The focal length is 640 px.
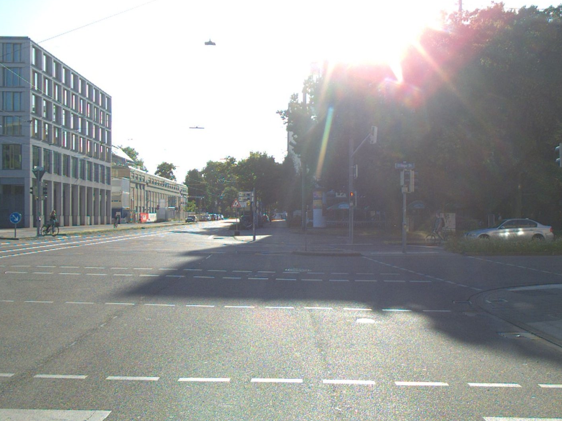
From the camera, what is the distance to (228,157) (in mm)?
79106

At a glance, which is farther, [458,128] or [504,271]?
[458,128]

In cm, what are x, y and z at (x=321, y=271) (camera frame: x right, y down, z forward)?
(117, 168, 1831)

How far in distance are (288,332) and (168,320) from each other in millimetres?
1951

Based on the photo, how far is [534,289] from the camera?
45.9ft

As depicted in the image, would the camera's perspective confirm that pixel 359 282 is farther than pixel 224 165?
No

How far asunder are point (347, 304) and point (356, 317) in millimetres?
1507

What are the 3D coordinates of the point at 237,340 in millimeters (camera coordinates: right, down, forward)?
(-559, 1610, 8314)

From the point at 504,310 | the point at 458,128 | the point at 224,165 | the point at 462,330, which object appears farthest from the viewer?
the point at 224,165

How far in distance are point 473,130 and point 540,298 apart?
34.2 metres

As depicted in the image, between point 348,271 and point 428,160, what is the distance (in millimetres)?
26233

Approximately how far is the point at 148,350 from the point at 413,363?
3060mm

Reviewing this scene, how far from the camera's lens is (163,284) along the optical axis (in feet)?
47.7

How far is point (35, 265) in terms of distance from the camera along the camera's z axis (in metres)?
19.0

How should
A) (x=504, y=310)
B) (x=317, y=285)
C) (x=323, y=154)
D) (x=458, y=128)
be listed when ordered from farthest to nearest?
(x=323, y=154)
(x=458, y=128)
(x=317, y=285)
(x=504, y=310)

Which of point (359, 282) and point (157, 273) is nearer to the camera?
point (359, 282)

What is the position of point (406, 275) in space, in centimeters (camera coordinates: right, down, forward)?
(348, 170, 1764)

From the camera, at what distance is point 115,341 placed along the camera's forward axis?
26.2 feet

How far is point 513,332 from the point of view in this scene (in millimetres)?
9191

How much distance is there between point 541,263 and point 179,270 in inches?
456

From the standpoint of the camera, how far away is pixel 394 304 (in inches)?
475

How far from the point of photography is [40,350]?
24.5 ft

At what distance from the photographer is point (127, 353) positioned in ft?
24.0
